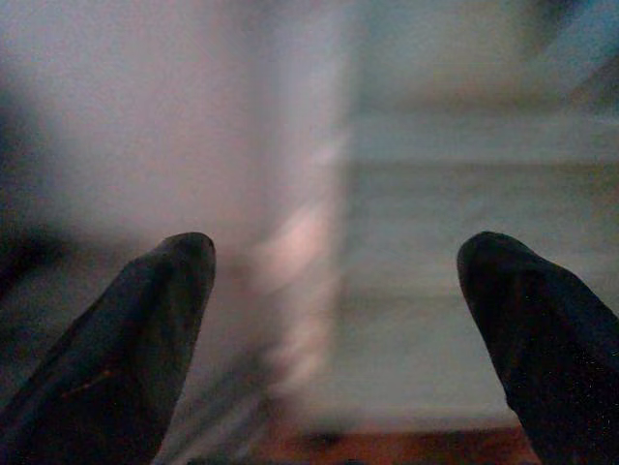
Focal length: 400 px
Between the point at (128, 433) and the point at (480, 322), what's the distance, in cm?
About 7.5 cm.
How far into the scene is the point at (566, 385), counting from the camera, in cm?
About 6.3 cm from the camera.
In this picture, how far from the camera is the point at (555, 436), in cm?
Approximately 6.6 cm.
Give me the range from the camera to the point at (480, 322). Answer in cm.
Estimated at 9.0 cm.
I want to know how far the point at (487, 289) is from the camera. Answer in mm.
Maybe 86 mm.
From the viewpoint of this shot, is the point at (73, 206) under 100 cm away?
Yes
